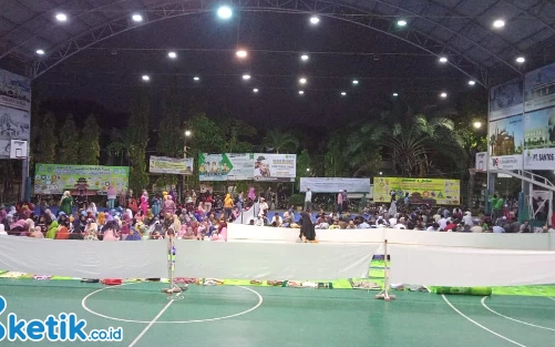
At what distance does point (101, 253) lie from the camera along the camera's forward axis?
379 inches

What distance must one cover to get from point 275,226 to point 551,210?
11879mm

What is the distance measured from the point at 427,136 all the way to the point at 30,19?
69.6ft

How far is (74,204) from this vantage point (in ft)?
78.2

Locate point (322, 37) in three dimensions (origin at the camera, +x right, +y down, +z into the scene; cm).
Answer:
(270, -812, 2747)

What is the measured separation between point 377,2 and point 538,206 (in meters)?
11.6

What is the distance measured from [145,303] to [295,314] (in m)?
2.84

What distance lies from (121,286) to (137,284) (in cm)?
38

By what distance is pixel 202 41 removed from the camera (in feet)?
87.3

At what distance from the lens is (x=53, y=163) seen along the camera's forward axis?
1044 inches

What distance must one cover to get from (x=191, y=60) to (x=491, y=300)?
2331cm

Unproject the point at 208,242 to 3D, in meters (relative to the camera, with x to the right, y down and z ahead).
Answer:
(-1.41, 1.40, 9.49)

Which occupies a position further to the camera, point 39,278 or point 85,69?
point 85,69

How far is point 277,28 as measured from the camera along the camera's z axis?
26239mm

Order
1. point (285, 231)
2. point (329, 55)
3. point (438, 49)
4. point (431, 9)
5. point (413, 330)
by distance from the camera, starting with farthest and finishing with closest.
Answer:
point (329, 55)
point (438, 49)
point (431, 9)
point (285, 231)
point (413, 330)

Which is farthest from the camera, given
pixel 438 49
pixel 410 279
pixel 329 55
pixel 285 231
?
pixel 329 55

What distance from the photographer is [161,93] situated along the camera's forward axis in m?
28.3

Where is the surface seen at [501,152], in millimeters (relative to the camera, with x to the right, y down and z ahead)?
(10924, -1038, 22946)

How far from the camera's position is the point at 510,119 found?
2227 cm

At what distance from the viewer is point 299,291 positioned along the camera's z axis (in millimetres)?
9987

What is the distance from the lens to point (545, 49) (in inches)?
783

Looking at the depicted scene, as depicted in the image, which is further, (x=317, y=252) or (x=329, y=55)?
(x=329, y=55)

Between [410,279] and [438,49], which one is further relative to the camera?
[438,49]
